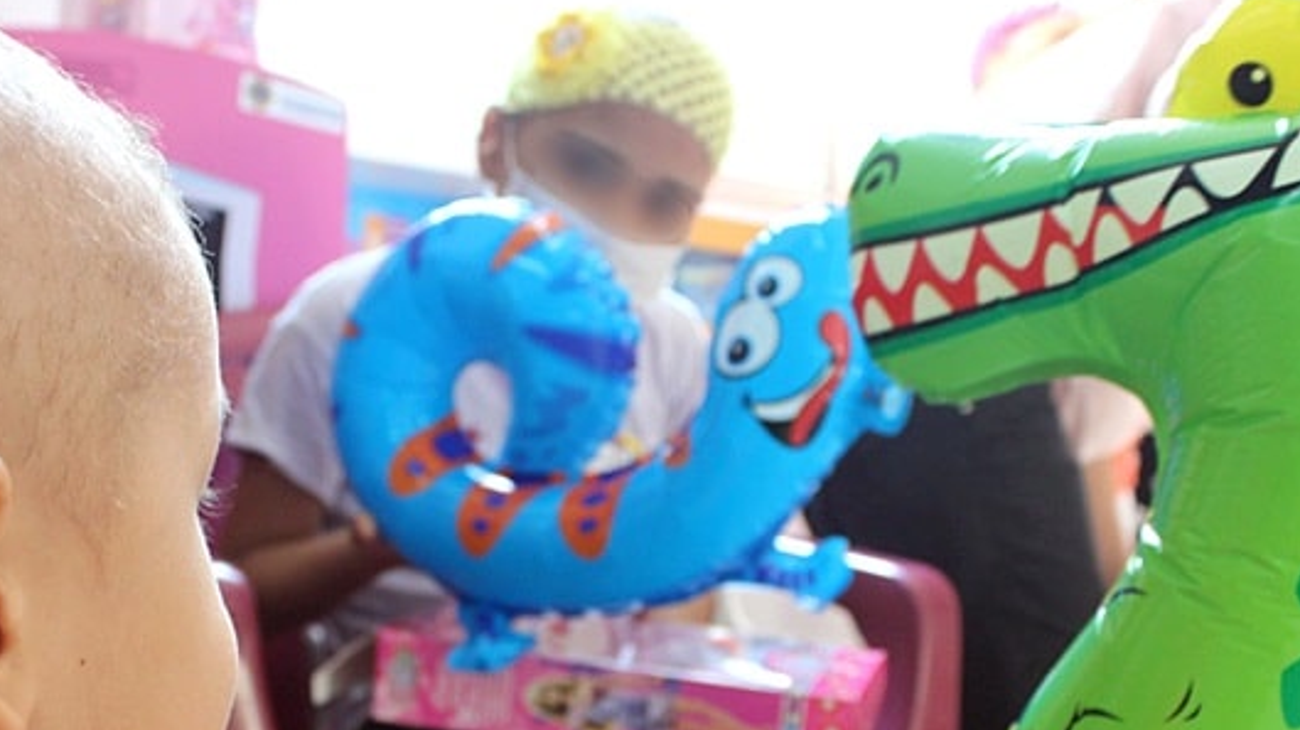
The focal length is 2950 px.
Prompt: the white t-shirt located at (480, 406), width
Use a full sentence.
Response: The true width of the white t-shirt located at (480, 406) is 1.0 ft.

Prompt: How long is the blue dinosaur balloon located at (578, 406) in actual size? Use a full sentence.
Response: From one end to the other, the blue dinosaur balloon located at (578, 406) is roughly 1.1 ft.

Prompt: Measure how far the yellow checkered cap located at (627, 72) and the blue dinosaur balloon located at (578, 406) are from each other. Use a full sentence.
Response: The real-world distance between the yellow checkered cap located at (627, 72) and the blue dinosaur balloon located at (578, 406) is approximately 1.0 ft.

